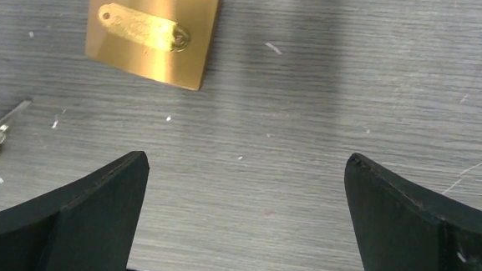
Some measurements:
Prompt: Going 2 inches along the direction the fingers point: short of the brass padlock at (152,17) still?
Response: Yes

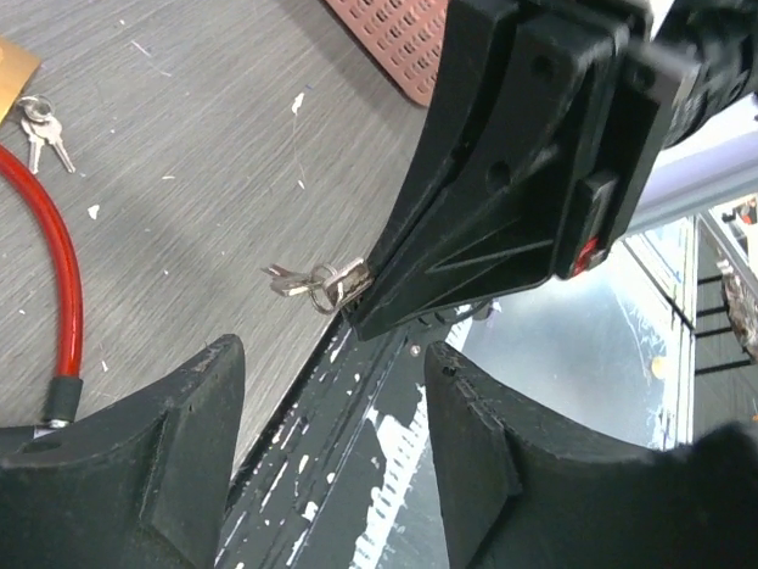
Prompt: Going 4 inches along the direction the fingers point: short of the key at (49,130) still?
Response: Yes

